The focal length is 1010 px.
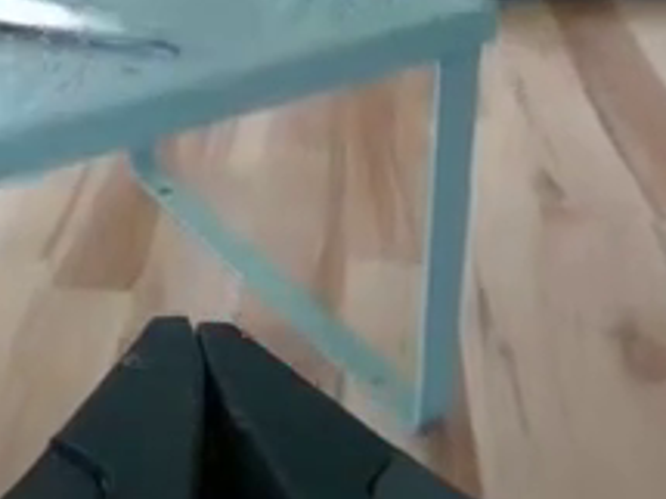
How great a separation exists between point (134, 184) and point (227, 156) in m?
0.054

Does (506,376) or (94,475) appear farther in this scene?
(506,376)

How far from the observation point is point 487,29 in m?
0.289

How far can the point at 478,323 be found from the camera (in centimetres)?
42.1

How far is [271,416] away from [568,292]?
0.370 m

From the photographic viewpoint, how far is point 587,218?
0.490 meters

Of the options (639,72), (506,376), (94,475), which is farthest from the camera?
(639,72)

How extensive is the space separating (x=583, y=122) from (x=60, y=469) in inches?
21.01

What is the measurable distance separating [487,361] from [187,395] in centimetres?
32.3

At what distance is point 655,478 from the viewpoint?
354 mm

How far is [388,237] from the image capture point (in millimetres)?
473

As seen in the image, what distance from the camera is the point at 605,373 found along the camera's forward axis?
1.307 feet

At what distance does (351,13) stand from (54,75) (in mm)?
84

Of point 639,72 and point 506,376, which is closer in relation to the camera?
point 506,376

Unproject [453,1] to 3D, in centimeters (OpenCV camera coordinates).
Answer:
(3.1, -6.8, 28.7)

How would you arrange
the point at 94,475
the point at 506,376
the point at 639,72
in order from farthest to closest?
the point at 639,72 → the point at 506,376 → the point at 94,475

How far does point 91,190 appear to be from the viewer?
0.504 metres

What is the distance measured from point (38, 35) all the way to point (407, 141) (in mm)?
309

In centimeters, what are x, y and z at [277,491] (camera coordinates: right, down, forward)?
(-0.4, 1.7, 7.4)

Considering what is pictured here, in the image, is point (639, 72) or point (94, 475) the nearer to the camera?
point (94, 475)

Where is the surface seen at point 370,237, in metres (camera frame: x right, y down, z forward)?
(0.014, -0.006, 0.473)

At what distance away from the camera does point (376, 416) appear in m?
0.371

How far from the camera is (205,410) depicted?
0.282ft
